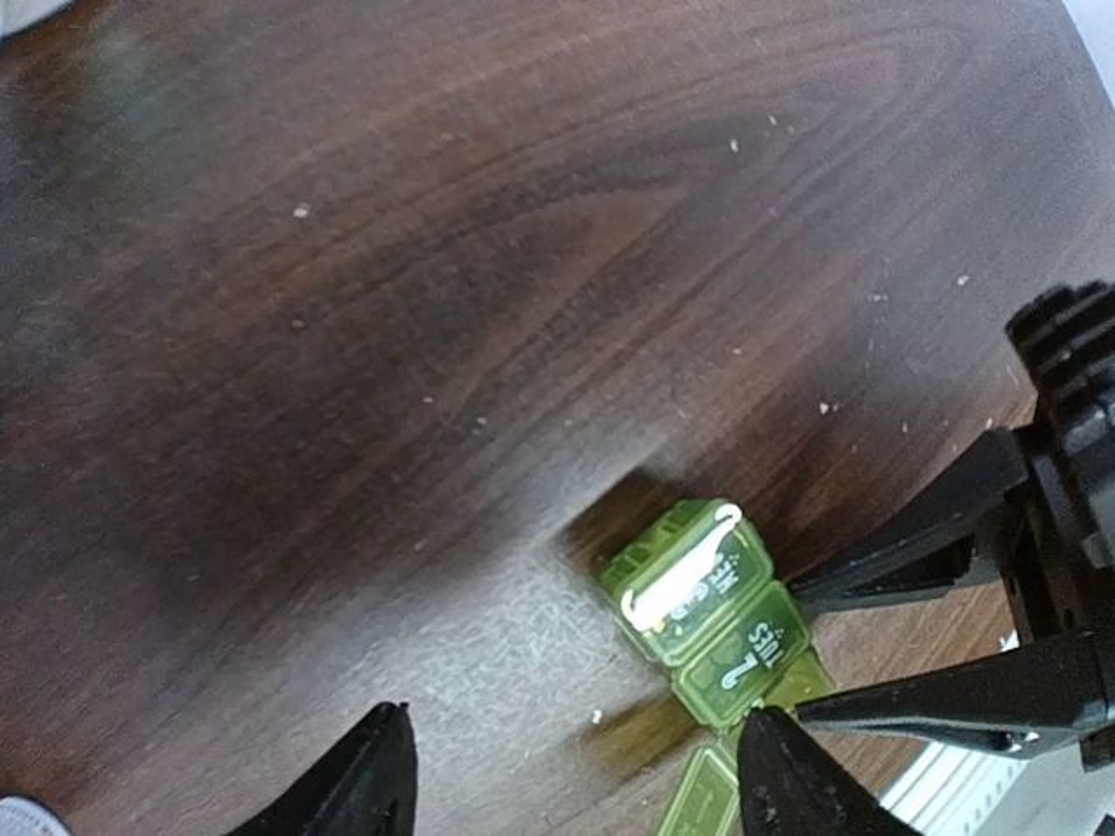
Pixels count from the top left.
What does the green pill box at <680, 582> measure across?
Roughly 4.2 cm.
